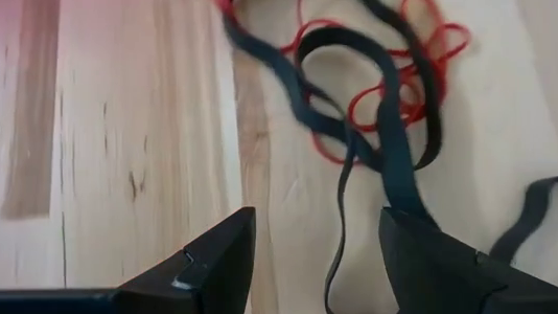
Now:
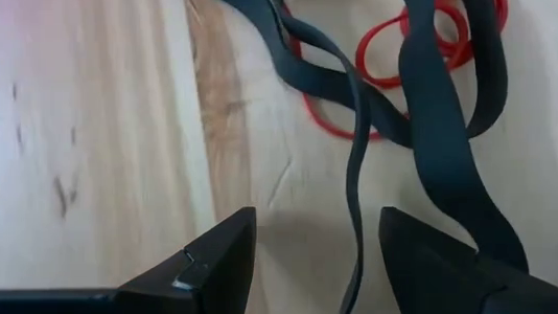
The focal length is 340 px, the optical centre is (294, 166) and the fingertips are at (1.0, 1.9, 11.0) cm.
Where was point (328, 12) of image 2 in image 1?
[331, 77]
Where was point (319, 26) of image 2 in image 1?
[324, 86]
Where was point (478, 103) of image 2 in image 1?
[427, 146]
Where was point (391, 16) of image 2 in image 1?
[372, 85]
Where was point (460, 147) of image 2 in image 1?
[412, 174]
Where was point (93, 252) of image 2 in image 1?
[153, 230]
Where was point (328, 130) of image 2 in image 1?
[326, 156]
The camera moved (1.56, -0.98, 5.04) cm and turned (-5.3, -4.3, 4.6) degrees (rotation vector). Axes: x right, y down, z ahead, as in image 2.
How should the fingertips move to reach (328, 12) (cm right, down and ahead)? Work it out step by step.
Match in image 1: (331, 77)
Lens distortion: small
With the camera's turn undone = (331, 77) rotated by (5.3, 4.3, -4.6) degrees = (350, 37)
Disparity in y = 37 - 12 = 25 px
Pixels from centre = 37 - 166 = -129 px
Depth = (focal length * move down - pixels from centre * move ahead) / disparity = (340 * (-0.98) - (-129) * 5.04) / 25 = (-333.2 - (-650.16)) / 25 = 316.96 / 25 = 12.7 cm
Right of the camera = (x - centre x) * depth / focal length = (328 - 294) * 12.7 / 340 = 1.3 cm
Down from the camera = (y - centre y) * depth / focal length = (12 - 166) * 12.7 / 340 = -5.8 cm
From the fingertips = (right, down, depth) - fingertips = (1.3, -5.8, 12.7) - (1.0, 1.9, 11.0) = (0.3, -7.7, 1.7) cm
Between the fingers? no
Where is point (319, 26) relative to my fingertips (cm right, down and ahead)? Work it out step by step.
Match in image 1: (324, 86)
Lens distortion: small
With the camera's turn undone = (324, 86) rotated by (5.3, 4.3, -4.6) degrees = (343, 48)
Disparity in x = 343 - 319 = 24 px
Pixels from centre = 343 - 294 = 49 px
Depth = (focal length * move right - pixels from centre * move ahead) / disparity = (340 * 1.56 - 49 * 5.04) / 24 = (530.4 - 246.96) / 24 = 283.44 / 24 = 11.8 cm
Right of the camera = (x - centre x) * depth / focal length = (319 - 294) * 11.8 / 340 = 0.9 cm
Down from the camera = (y - centre y) * depth / focal length = (26 - 166) * 11.8 / 340 = -4.9 cm
From the fingertips = (right, down, depth) - fingertips = (0.9, -4.9, 11.8) - (1.0, 1.9, 11.0) = (-0.1, -6.8, 0.8) cm
Between the fingers? no
